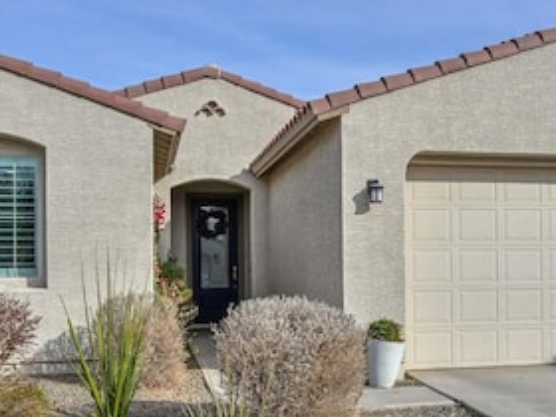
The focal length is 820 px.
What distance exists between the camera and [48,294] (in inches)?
387

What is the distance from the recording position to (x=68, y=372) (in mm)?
9675

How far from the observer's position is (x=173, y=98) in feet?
52.8

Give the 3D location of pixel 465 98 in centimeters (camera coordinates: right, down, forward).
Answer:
(227, -132, 992)

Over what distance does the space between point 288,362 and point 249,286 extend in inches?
425

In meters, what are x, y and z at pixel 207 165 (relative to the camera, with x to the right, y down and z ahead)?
(-1.33, -0.79, 15.81)

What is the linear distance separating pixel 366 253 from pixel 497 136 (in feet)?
7.41

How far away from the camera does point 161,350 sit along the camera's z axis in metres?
8.46

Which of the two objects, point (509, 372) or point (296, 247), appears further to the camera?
point (296, 247)

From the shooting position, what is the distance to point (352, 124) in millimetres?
9584

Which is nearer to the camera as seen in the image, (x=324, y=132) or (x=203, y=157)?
(x=324, y=132)

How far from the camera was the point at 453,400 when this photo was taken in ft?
26.1

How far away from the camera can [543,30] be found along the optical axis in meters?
10.1

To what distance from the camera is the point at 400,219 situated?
9.51 metres

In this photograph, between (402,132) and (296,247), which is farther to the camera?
(296,247)

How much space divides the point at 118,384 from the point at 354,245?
3.79 metres

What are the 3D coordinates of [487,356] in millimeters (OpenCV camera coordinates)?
(2704, 1904, 10272)

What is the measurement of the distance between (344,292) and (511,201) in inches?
107

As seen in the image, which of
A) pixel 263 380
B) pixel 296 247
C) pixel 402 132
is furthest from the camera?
pixel 296 247

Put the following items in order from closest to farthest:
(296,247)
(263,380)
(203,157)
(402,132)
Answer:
(263,380) → (402,132) → (296,247) → (203,157)

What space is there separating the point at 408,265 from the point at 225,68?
7.71 metres

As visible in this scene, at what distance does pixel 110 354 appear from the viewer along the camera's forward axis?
6537 millimetres

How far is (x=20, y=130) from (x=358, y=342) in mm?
5534
